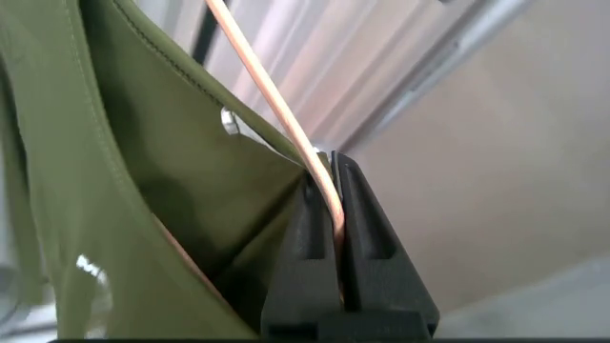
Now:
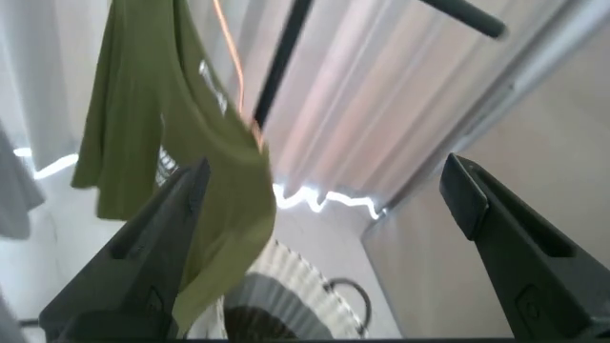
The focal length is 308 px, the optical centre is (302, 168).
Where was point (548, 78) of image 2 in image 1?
[481, 38]
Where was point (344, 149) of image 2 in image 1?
[290, 101]
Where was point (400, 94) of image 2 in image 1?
[347, 47]
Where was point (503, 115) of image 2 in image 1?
[440, 73]
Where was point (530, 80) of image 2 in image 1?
[466, 39]
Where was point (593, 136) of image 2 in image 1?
[511, 95]
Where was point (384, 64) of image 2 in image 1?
[331, 13]
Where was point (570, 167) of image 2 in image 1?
[491, 123]
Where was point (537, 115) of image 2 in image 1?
[469, 74]
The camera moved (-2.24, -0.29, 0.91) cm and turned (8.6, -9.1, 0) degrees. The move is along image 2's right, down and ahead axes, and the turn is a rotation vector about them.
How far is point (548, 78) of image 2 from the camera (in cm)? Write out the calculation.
Match in image 1: (481, 38)
Lens distortion: too large to triangulate
Depth by eye ~ 103.0 cm
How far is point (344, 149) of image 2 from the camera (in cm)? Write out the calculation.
Match in image 1: (290, 101)
Lens distortion: small
Corrected for the turn = (290, 101) rotated by (-8.6, 9.1, 0) degrees = (339, 148)
Shift in x = 339 - 344 = -5 px, too small to triangulate
Depth by eye ~ 148.0 cm
